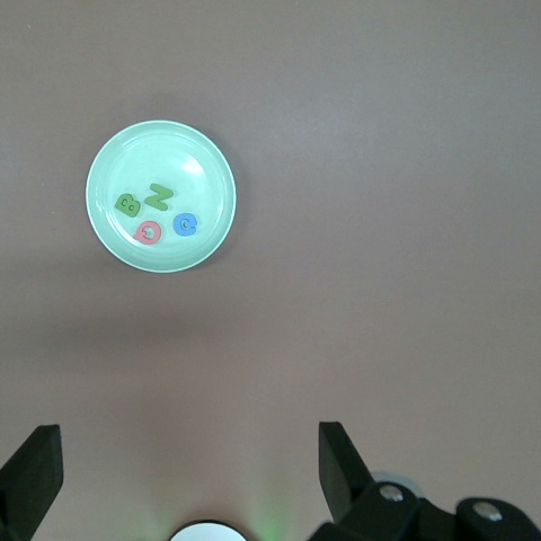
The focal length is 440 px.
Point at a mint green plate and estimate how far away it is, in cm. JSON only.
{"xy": [160, 183], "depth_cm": 59.1}
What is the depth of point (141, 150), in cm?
58.3
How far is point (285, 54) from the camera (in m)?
0.556
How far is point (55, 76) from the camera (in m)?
0.571
